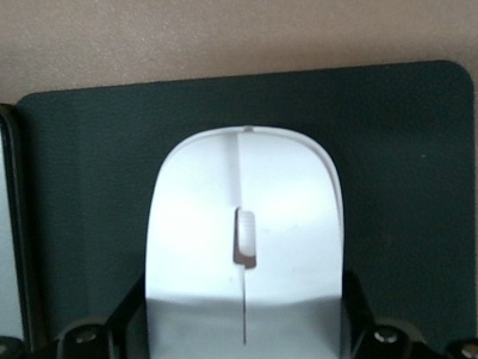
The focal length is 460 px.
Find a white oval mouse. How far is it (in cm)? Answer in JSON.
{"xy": [243, 268], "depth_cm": 12.7}
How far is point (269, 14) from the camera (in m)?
0.16
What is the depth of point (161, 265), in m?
0.13
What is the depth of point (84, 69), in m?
0.16
